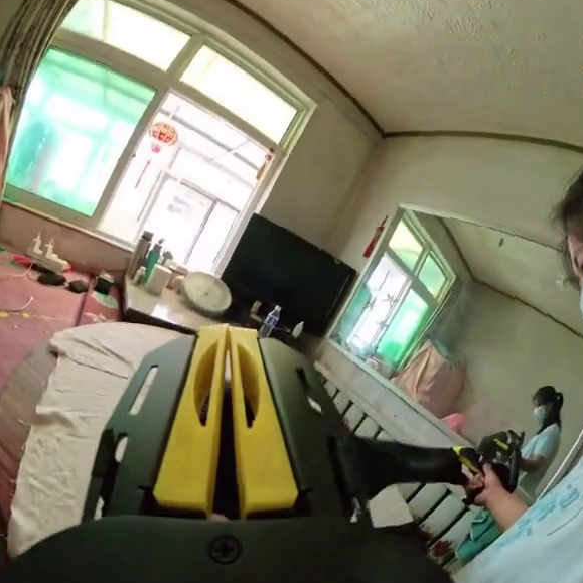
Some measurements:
Which of the point at (143, 211) and the point at (325, 185) is at the front, depth-wise? Answer in a sentence.
=> The point at (143, 211) is nearer.
How far apart are the point at (143, 211) and the point at (361, 297) in real space, point to point? Tell me briefly.
=> About 6.5 feet, straight-line.
camera to the point at (325, 260) distance pls
Tell me briefly.
=> Around 7.8 feet.
Is the camera closer to the point at (228, 255) than to the point at (401, 393)? Answer yes or no.
=> no
What's the depth of the point at (361, 297) in this frame? Answer in a sentence.
=> The camera is 8.2 feet from the point at (361, 297).
What's the straight distance from the point at (401, 393) over to the point at (325, 260)? Tell me briefly.
=> 3.9 feet
